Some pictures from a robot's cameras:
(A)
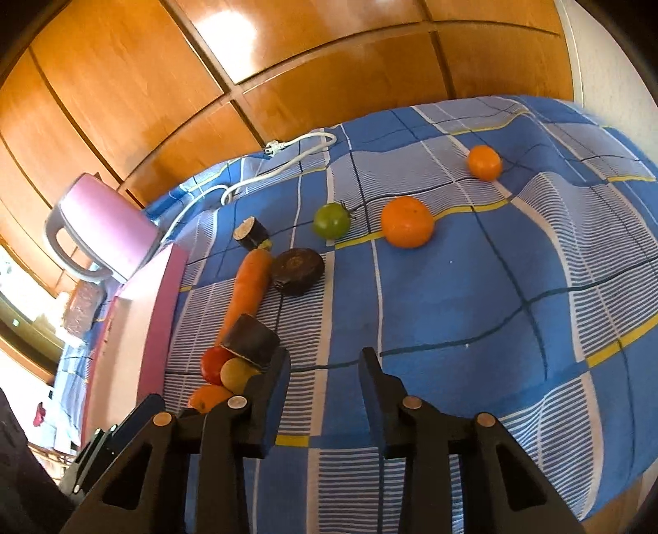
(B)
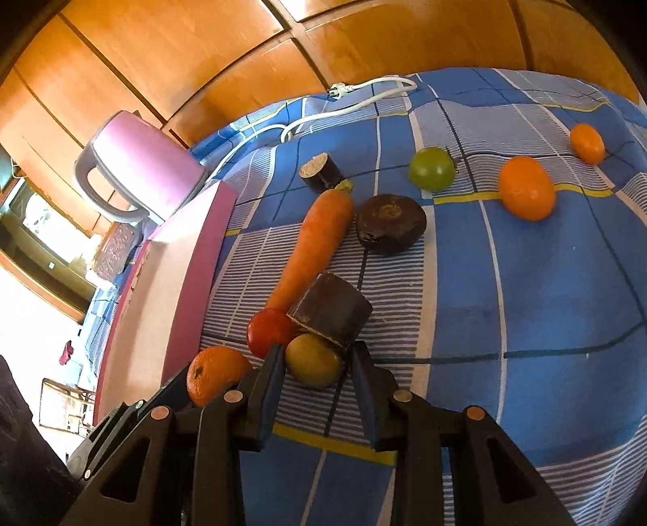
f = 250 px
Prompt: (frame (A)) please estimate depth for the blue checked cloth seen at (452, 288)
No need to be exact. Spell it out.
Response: fifteen centimetres

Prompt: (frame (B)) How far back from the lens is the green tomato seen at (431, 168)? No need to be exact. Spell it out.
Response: fourteen centimetres

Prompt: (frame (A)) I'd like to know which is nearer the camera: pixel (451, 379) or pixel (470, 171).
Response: pixel (451, 379)

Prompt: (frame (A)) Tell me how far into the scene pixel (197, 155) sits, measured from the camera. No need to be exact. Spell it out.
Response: forty-five centimetres

